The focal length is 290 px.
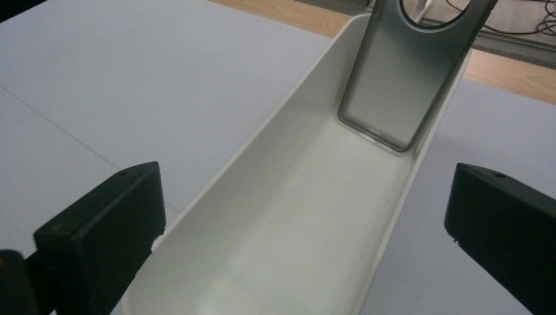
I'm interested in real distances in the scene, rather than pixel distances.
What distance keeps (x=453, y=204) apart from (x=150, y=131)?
30.1cm

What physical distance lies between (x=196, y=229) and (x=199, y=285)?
64 millimetres

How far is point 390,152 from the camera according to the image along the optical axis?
27.5cm

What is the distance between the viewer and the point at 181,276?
0.172 metres

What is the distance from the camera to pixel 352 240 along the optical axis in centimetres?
23.0

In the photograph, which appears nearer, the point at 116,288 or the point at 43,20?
the point at 116,288

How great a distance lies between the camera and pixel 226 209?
0.186m

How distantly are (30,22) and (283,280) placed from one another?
0.564m

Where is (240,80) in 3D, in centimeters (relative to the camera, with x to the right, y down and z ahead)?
(-4.6, -9.5, 35.4)

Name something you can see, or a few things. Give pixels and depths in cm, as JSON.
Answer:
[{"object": "bin", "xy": [295, 217], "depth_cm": 24.3}, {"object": "plate", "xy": [403, 85], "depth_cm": 24.9}]

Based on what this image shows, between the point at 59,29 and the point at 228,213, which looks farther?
the point at 59,29

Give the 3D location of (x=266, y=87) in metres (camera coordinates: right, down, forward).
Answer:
(-0.013, -0.084, 0.345)

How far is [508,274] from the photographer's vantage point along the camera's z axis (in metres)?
0.070

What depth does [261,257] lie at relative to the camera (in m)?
0.225

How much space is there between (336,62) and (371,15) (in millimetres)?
49

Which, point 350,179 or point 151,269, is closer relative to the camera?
point 151,269

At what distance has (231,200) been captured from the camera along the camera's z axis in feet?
0.611

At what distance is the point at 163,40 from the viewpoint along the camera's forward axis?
413 mm
